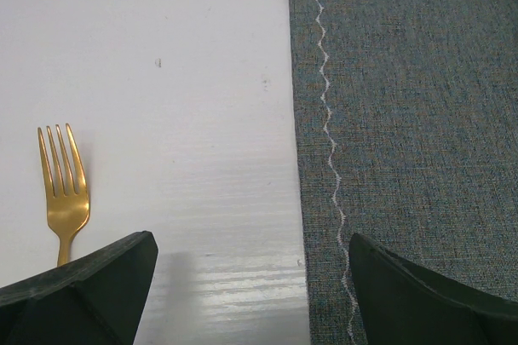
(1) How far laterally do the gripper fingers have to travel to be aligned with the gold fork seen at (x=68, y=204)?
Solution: Left by 11.0 centimeters
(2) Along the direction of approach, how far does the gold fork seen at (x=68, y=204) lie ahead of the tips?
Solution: 3.9 centimeters
